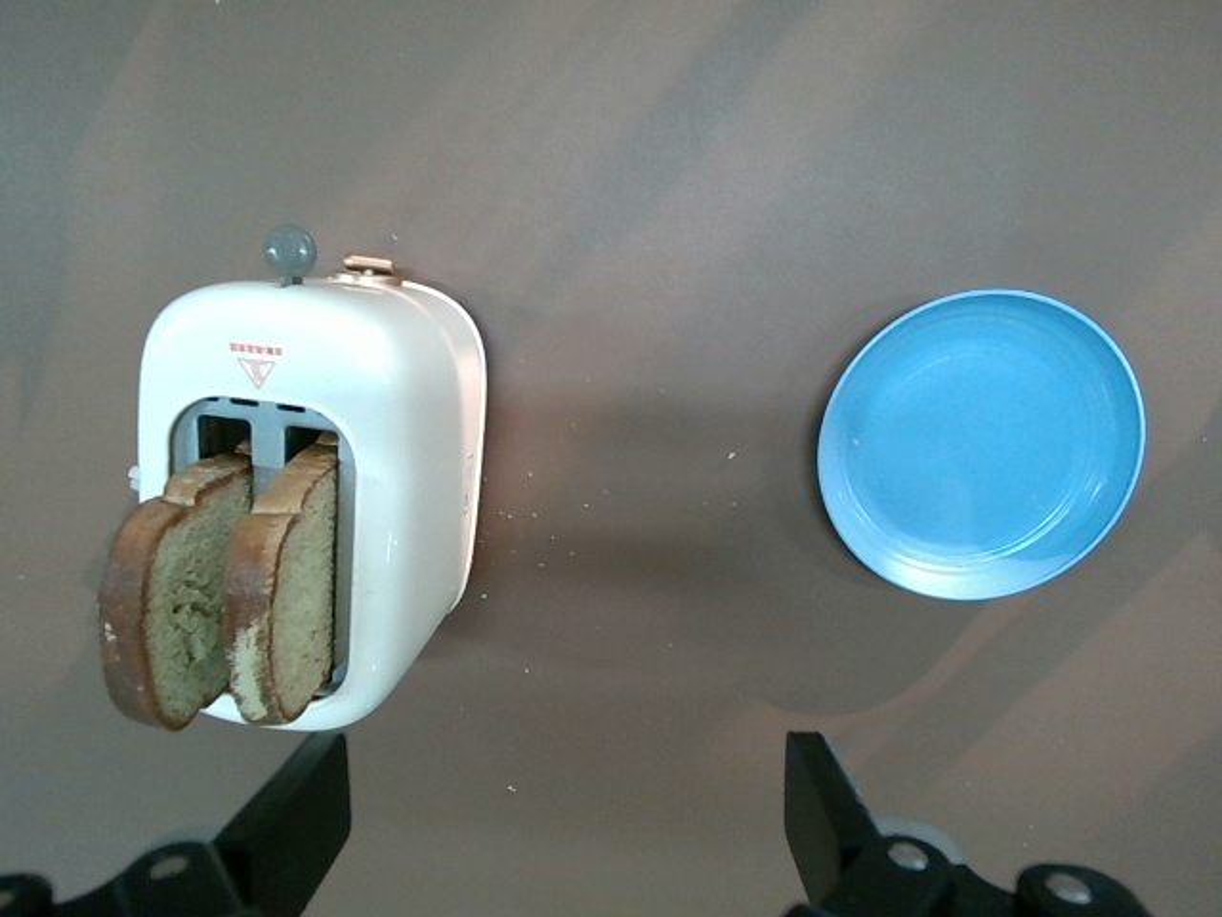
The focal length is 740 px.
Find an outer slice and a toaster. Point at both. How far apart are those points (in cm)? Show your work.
Outer slice: at (159, 597), depth ≈ 29.3 cm
Toaster: at (363, 354), depth ≈ 33.0 cm
Gap across the image ≈ 12.3 cm
Depth gap = 33.0 − 29.3 = 3.7 cm
Straight-line distance = √(gap across the image² + depth gap²) = √(12.3² + 3.7²) = 12.8 cm
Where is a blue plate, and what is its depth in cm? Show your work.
Pixel: (982, 438)
Edges: (820, 445), (1142, 445)
Size in the image = 1142 − 820 = 322 px
Physical size ≈ 19.9 cm
Distance = focal length × physical size ÷ size in the image = 740 × 19.9 ÷ 322 = 45.7 cm
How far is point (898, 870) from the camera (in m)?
0.100
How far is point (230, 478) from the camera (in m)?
0.334
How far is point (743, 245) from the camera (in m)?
0.462
